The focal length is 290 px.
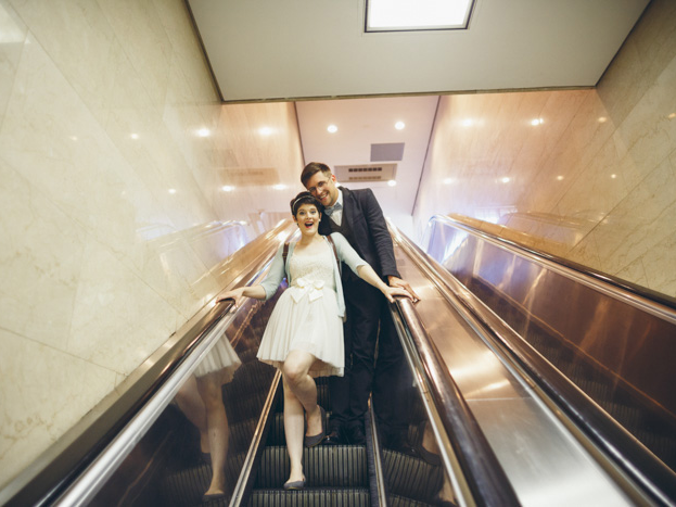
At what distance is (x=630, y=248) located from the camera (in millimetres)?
2585

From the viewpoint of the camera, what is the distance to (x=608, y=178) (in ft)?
9.40

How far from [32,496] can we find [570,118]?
4.84m

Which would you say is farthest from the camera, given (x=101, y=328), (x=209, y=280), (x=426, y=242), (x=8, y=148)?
(x=426, y=242)

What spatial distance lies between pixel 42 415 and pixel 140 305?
71cm

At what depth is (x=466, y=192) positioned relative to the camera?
6.45 metres

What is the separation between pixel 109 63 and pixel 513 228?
192 inches

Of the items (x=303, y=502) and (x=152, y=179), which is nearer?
(x=303, y=502)

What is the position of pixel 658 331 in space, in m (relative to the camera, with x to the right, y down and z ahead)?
(1.91, 0.47, 1.80)

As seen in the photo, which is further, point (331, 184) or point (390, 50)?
point (390, 50)

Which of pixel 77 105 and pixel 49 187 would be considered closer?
pixel 49 187

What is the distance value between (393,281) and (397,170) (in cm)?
977

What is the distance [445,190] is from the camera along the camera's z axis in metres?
7.96

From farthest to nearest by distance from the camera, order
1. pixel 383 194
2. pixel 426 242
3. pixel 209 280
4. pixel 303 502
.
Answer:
pixel 383 194
pixel 426 242
pixel 209 280
pixel 303 502

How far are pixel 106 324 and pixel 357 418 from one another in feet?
5.28

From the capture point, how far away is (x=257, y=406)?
2116mm

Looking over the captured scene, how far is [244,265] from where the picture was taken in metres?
3.66

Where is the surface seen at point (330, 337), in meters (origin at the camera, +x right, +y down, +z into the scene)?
(-0.05, 0.50, 1.76)

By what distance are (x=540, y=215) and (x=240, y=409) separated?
4045 mm

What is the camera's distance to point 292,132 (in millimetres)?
8340

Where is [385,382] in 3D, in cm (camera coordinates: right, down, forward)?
(34, 93, 211)

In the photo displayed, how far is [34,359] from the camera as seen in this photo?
103 centimetres

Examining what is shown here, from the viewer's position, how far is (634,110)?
262cm
